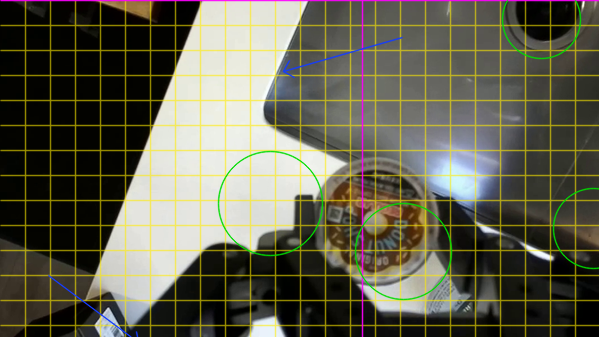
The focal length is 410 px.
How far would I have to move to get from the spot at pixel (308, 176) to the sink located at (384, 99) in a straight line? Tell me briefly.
I get 21.7 cm.
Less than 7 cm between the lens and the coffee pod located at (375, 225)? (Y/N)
N
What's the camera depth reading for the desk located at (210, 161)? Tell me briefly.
Its depth is about 37.6 cm.
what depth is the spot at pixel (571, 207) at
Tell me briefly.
57.8 cm.
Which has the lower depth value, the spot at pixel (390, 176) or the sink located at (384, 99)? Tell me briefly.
Going with the spot at pixel (390, 176).
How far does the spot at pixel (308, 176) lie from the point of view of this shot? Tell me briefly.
That's 38.3 cm.
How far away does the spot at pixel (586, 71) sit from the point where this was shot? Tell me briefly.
That's 55.4 cm.
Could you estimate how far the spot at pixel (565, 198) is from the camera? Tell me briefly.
Maybe 57.8 cm.
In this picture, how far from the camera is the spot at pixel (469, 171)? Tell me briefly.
Looks like 57.1 cm.
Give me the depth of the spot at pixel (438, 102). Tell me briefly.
That's 55.2 cm.
